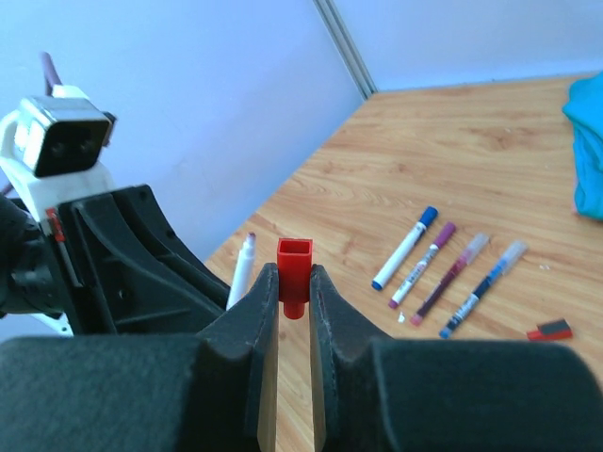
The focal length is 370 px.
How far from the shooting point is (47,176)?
211 millimetres

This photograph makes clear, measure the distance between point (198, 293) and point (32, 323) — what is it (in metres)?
0.691

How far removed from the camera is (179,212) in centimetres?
81.0

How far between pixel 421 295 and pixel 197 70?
630 millimetres

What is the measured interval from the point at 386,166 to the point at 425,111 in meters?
0.165

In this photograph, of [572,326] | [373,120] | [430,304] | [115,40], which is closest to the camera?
[572,326]

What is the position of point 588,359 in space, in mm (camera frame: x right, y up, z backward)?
(244, -114, -305)

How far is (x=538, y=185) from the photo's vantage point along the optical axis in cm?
45.8

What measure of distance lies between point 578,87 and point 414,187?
0.254 m

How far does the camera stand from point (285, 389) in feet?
1.478

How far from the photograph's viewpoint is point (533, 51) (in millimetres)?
609

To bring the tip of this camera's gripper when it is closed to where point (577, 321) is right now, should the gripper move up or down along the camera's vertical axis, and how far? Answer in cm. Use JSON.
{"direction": "down", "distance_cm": 6.9}

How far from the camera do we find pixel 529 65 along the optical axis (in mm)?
630

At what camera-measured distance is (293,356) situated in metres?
0.480

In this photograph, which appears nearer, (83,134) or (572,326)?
(83,134)

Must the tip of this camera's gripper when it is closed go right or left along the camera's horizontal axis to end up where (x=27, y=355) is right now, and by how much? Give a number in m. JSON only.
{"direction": "left", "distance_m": 0.018}

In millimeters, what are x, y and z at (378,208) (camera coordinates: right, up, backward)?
(130, 25, -601)

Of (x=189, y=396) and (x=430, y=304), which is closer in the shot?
(x=189, y=396)

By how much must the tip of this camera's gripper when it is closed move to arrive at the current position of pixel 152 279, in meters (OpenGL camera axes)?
(-0.078, -0.013, -0.062)

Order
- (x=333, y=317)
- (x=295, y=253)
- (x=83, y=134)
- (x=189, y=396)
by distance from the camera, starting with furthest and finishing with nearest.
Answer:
(x=83, y=134)
(x=295, y=253)
(x=333, y=317)
(x=189, y=396)

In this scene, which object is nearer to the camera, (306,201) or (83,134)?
(83,134)

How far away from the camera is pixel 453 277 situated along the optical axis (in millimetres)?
428

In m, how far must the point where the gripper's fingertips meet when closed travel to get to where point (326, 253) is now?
0.447

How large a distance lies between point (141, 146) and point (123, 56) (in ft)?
0.551

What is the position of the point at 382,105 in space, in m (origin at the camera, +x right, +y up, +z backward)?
(0.198, 0.277, -0.862)

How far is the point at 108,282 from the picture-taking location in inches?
8.37

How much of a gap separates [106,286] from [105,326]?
2.8 cm
